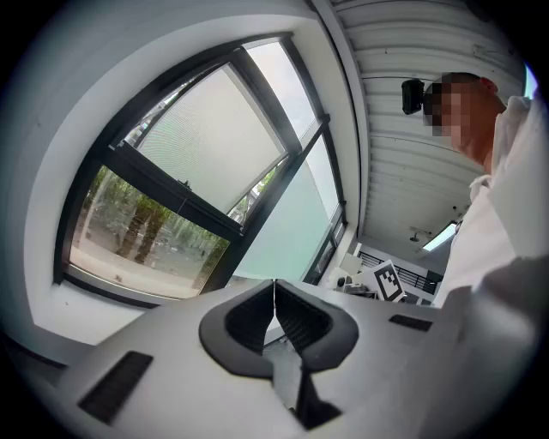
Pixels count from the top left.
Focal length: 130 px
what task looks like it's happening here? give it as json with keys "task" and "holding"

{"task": "unclear, the gripper isn't working on anything visible", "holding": null}

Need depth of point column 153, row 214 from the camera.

612 mm, roughly.

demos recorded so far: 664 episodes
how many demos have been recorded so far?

664 episodes have been recorded so far.

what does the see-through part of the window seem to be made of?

probably glass

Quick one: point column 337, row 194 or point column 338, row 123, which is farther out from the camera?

Point column 337, row 194 is deeper.

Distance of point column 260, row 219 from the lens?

Maybe 876 mm.

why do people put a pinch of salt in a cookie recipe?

a little salt balances the sweetness and brings out the other flavours.

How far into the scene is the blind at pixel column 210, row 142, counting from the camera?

Looks like 728 mm.

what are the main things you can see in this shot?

gripper, windows, blinds, person, ceiling light, black and white marker

